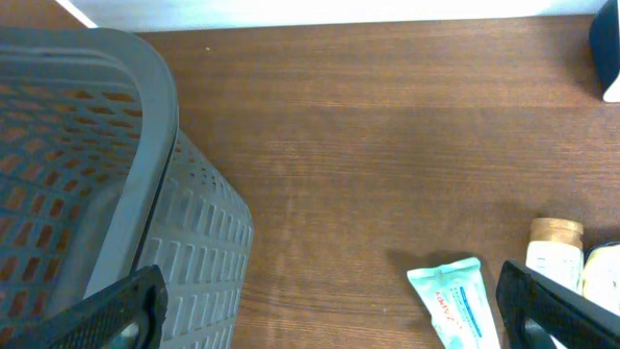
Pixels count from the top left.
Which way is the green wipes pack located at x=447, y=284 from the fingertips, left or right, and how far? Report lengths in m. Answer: right 0.122
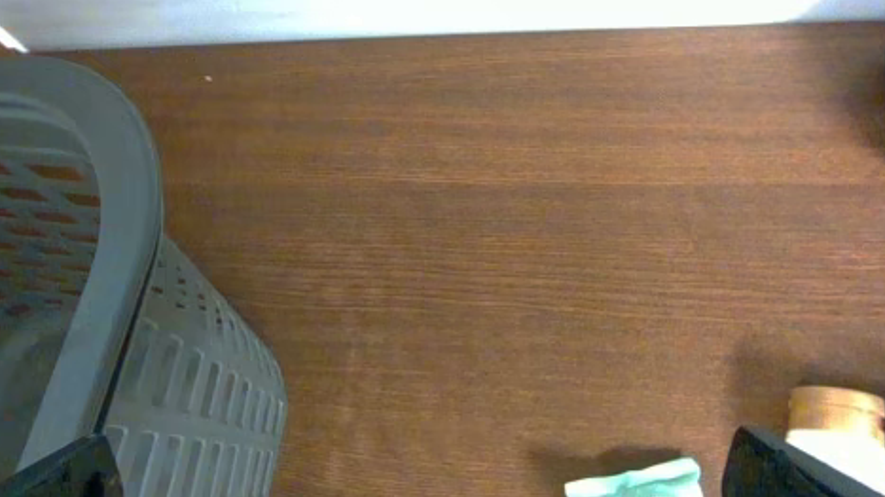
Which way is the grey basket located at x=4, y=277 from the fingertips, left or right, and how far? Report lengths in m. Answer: left 0.294
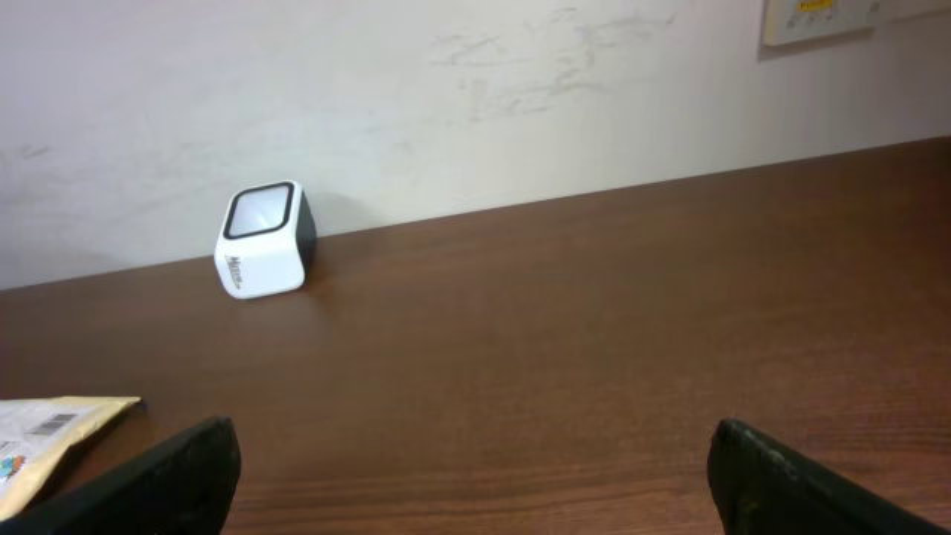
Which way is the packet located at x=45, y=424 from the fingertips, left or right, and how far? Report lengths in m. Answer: left 0.301
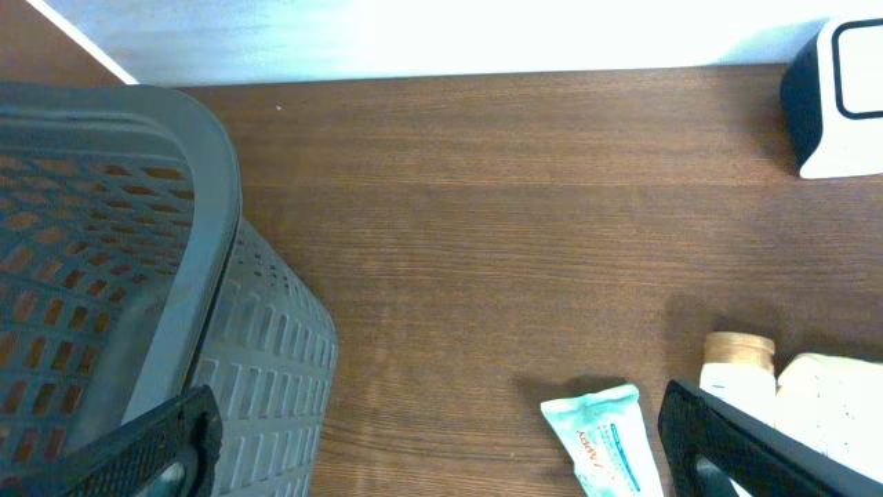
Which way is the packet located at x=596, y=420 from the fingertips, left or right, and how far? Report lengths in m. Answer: right 0.124
